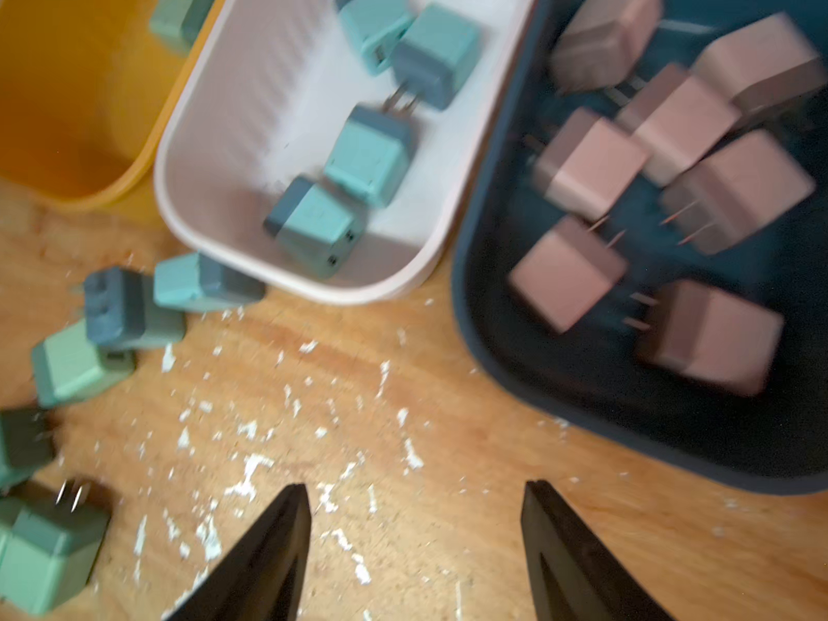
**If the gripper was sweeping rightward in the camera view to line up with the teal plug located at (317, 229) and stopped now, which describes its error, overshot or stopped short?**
Overshot.

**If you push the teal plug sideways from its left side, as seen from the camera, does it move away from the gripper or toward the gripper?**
Toward the gripper.

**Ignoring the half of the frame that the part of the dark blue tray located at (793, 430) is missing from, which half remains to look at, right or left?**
Right.

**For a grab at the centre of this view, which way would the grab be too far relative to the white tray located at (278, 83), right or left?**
Right.

